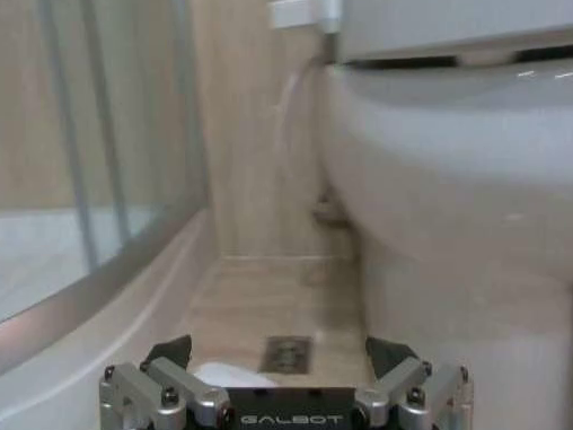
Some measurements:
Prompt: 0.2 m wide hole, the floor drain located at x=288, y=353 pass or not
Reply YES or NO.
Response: YES.

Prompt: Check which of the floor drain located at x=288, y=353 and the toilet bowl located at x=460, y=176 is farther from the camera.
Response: The floor drain.

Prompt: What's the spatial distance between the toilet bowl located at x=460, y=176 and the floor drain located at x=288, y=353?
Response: ~541 mm.

